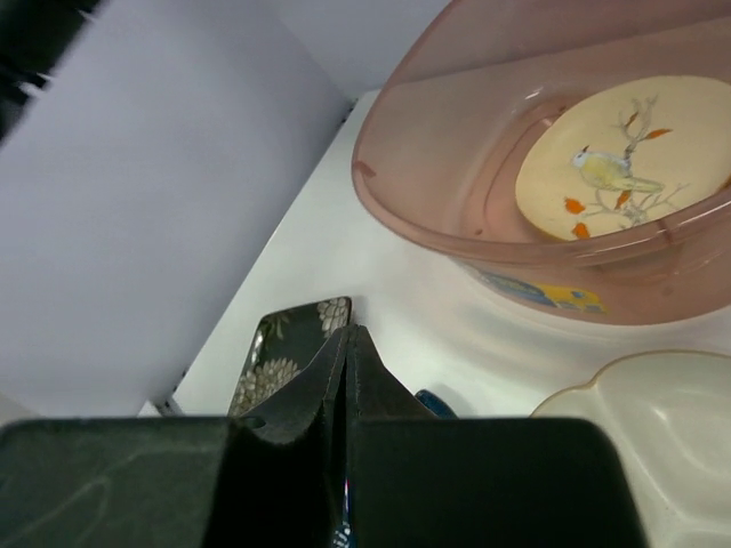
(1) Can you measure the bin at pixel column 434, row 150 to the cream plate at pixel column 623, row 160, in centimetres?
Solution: Somewhere around 20.1 centimetres.
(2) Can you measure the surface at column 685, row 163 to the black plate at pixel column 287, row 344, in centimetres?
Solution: Somewhere around 49.5 centimetres.
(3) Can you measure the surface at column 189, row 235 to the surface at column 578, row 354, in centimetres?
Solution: Somewhere around 68.4 centimetres.
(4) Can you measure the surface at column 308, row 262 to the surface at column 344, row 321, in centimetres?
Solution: Somewhere around 19.2 centimetres.
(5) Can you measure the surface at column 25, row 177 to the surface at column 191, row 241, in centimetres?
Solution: Somewhere around 25.9 centimetres.
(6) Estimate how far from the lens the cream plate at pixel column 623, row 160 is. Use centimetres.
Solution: Approximately 44.0 centimetres.
